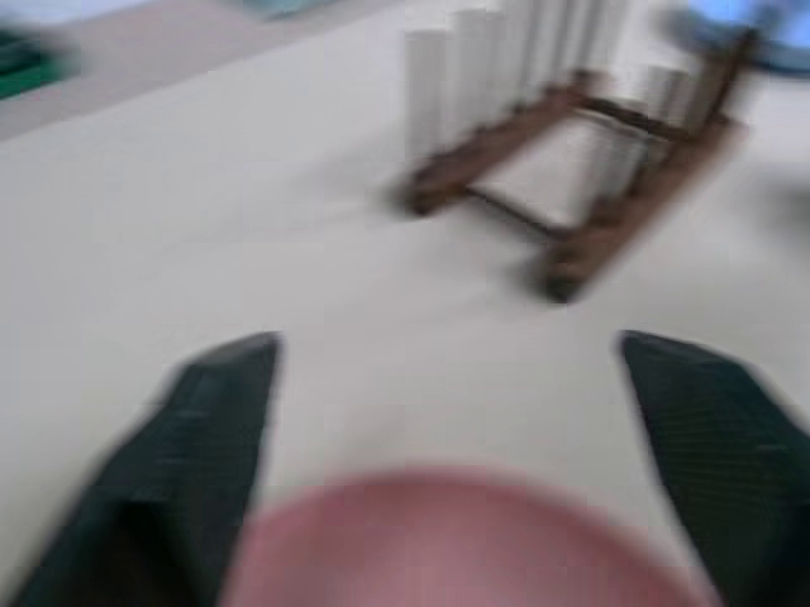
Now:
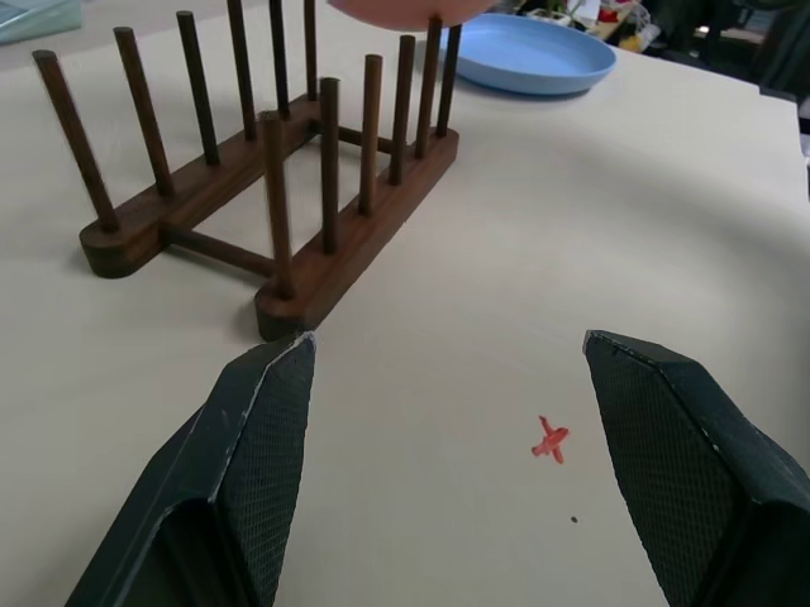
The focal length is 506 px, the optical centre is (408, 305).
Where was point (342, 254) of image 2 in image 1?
[623, 227]
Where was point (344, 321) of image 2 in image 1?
[621, 290]
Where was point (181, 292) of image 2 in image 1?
[473, 241]
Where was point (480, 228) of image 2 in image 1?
[754, 216]
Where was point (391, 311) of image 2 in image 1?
[665, 288]
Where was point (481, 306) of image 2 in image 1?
[758, 297]
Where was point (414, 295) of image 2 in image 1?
[687, 275]
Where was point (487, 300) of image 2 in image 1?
[765, 292]
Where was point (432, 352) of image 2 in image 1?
[708, 333]
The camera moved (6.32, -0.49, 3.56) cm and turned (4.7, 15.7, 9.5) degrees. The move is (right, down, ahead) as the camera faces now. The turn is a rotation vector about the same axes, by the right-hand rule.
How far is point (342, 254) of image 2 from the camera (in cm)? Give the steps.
In image 1: (623, 227)
Lens distortion: small
Without the rotation = (623, 227) rotated by (-4.7, -15.7, -9.5) degrees = (461, 252)
Disparity in x = 461 - 342 = 119 px
Pixels from centre = 461 - 408 = 53 px
Depth = (focal length * move right - pixels from centre * move ahead) / disparity = (506 * 6.32 - 53 * 3.56) / 119 = (3197.92 - 188.68) / 119 = 3009.24 / 119 = 25.3 cm
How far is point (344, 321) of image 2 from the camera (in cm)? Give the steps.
In image 1: (621, 290)
Lens distortion: small
Without the rotation = (621, 290) rotated by (-4.7, -15.7, -9.5) degrees = (470, 310)
Disparity in x = 470 - 344 = 126 px
Pixels from centre = 470 - 408 = 62 px
Depth = (focal length * move right - pixels from centre * move ahead) / disparity = (506 * 6.32 - 62 * 3.56) / 126 = (3197.92 - 220.72) / 126 = 2977.2 / 126 = 23.6 cm
